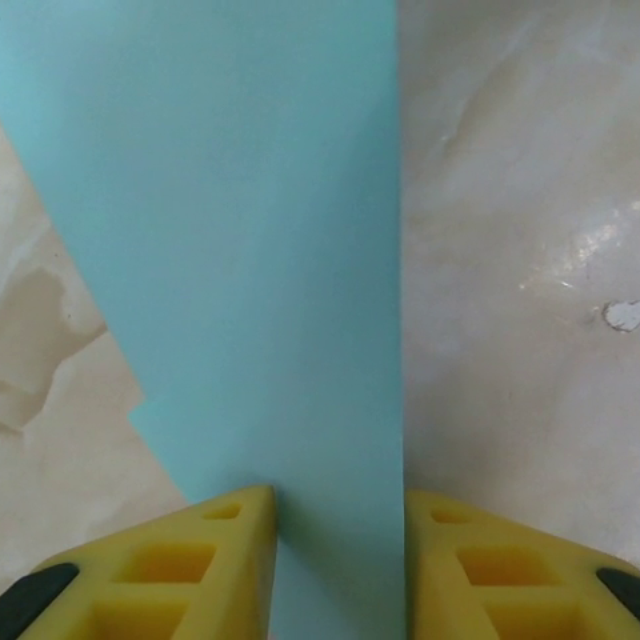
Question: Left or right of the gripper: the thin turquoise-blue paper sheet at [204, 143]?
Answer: Left, I think.

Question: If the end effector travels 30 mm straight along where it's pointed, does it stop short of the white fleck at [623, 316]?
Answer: no

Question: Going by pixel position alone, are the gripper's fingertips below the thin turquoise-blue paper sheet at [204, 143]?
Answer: Yes.

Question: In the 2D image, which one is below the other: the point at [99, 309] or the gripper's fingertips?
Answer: In the 2D image, the gripper's fingertips are below the point at [99, 309].

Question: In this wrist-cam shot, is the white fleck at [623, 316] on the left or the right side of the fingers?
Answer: Should be right.

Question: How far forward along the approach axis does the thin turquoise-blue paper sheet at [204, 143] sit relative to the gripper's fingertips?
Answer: It's 1.8 in.

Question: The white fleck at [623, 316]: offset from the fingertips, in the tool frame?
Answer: Shift 2.0 in right, 1.3 in up and 0.6 in forward.

